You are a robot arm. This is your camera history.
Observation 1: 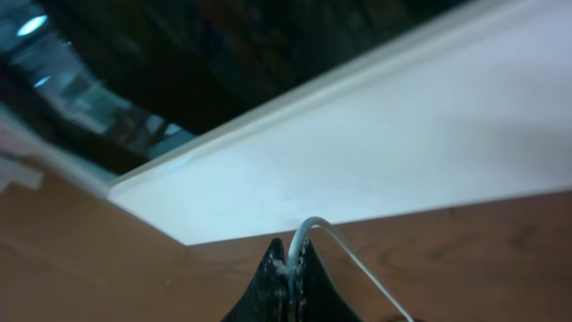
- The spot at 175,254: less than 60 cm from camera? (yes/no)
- no
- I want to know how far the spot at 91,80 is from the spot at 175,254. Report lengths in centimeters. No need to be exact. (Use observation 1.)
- around 68 cm
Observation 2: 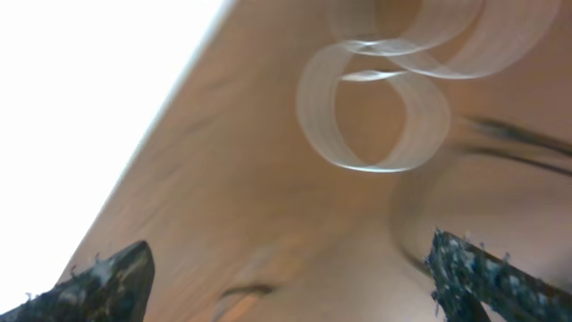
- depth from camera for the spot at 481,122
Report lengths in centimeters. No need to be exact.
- around 26 cm
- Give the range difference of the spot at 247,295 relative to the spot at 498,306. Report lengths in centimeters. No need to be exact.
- around 33 cm
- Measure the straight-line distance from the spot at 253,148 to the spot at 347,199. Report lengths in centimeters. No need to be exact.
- around 14 cm
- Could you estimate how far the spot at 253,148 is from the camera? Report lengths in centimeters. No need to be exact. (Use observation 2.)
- around 39 cm
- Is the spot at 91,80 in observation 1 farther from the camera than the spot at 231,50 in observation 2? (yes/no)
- yes
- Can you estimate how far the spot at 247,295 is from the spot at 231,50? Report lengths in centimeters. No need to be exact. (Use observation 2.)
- around 34 cm
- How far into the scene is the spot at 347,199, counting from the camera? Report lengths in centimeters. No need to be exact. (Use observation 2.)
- around 32 cm
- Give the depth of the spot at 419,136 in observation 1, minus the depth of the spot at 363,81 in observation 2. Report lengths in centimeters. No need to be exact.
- 18 cm
